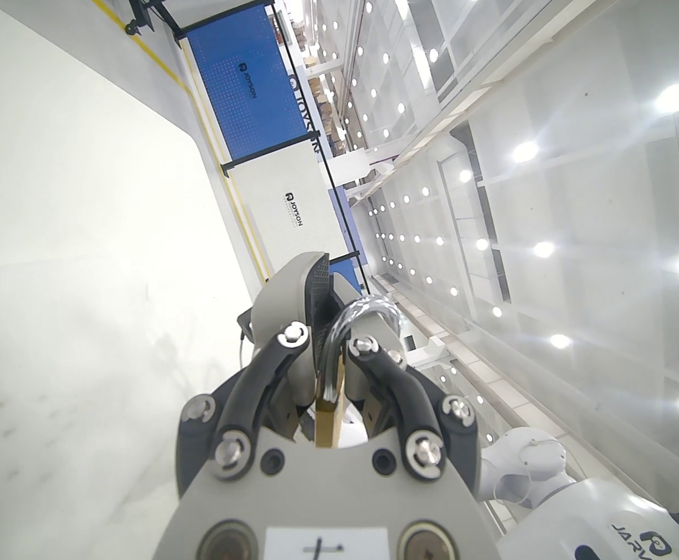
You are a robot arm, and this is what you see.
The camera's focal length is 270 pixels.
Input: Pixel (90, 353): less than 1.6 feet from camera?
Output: yes
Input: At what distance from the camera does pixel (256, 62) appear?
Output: 8.7 feet
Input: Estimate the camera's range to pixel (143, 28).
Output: 6.1 feet
